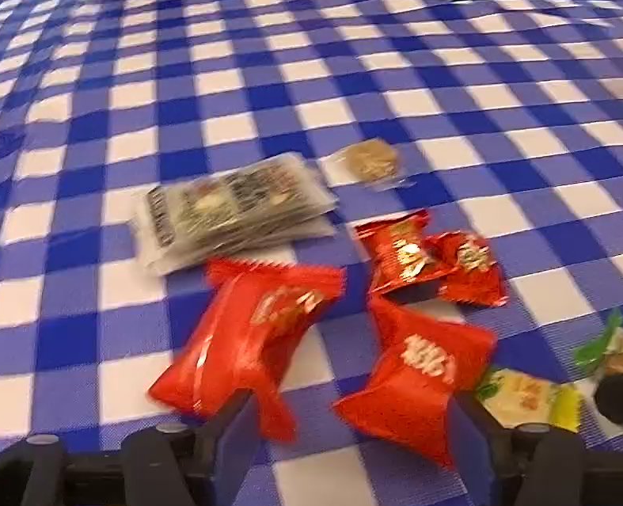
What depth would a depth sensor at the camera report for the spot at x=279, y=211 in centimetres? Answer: 24.7
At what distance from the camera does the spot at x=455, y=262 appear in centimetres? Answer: 22.3
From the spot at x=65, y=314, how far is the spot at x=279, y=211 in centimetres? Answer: 10.0
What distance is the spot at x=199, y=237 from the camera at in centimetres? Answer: 23.6
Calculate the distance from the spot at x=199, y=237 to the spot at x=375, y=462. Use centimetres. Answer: 11.3
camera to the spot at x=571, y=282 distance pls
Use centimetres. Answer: 23.5
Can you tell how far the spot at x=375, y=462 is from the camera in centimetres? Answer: 18.0
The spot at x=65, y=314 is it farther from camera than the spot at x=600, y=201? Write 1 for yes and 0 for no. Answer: 0
